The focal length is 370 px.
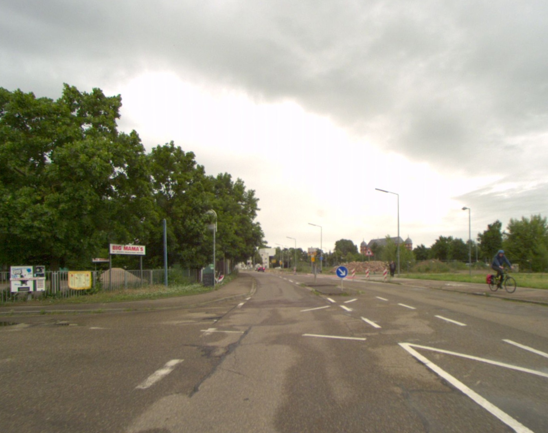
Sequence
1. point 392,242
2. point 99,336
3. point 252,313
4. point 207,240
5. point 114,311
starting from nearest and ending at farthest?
1. point 99,336
2. point 252,313
3. point 114,311
4. point 207,240
5. point 392,242

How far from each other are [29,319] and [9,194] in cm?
589

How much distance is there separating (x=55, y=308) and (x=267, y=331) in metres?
10.2

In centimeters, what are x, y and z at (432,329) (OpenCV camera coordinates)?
(392, 278, 866)

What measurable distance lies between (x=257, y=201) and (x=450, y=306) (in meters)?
40.2

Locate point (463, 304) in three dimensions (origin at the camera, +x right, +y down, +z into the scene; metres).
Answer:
(7.32, 3.38, 13.56)

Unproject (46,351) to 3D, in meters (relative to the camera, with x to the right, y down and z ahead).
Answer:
(-4.70, 2.81, 7.62)

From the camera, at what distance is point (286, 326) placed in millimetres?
9812

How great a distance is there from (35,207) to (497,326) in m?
18.1

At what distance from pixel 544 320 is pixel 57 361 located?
11598 mm

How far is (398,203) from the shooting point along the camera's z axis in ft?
121

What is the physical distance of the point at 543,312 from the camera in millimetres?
10866

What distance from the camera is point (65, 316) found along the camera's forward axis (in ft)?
42.1

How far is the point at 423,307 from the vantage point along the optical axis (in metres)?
13.0

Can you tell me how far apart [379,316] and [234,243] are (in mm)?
25166

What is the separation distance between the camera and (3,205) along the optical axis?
1422 cm

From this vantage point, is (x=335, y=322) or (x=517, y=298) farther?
(x=517, y=298)

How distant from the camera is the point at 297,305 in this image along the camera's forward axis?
14398 mm

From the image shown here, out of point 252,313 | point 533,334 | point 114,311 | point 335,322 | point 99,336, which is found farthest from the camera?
point 114,311

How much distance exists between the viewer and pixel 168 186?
26.6m

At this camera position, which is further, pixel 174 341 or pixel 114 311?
pixel 114 311

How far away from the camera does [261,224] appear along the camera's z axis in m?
52.5

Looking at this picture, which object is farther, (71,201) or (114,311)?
(71,201)
